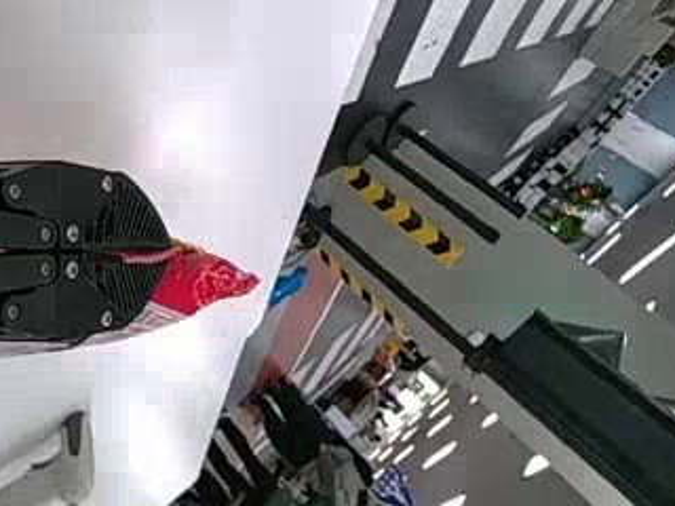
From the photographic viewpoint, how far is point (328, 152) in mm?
2325

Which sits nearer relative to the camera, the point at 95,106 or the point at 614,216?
the point at 95,106

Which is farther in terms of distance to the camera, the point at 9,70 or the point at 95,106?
the point at 95,106

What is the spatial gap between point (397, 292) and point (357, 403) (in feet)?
34.391

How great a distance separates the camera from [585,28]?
15.846 feet

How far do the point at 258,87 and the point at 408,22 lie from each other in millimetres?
1930

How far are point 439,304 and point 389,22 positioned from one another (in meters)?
1.462

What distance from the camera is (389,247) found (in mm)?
2675

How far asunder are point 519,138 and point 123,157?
22.819 feet

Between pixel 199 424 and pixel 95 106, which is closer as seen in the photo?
pixel 95 106

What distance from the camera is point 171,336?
1.977 feet

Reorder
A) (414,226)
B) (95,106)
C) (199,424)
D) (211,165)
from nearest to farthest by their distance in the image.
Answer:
(95,106)
(211,165)
(199,424)
(414,226)

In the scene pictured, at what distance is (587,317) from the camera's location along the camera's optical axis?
8.097ft

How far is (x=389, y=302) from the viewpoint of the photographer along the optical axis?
2.793 metres

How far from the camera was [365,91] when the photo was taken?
2.206 meters

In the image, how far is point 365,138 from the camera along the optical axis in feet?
8.110

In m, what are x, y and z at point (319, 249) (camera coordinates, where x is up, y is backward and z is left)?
(0.022, -3.091, 0.127)

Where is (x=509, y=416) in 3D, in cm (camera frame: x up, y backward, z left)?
(-89.3, -255.7, -93.1)

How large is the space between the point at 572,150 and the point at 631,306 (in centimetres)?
924.5

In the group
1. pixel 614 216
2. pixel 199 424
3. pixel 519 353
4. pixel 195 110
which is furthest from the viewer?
pixel 614 216

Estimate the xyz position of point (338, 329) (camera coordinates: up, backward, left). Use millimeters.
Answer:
(-1000, -5971, -1)

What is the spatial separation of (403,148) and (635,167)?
42.855 feet

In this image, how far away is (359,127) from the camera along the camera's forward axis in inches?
95.39
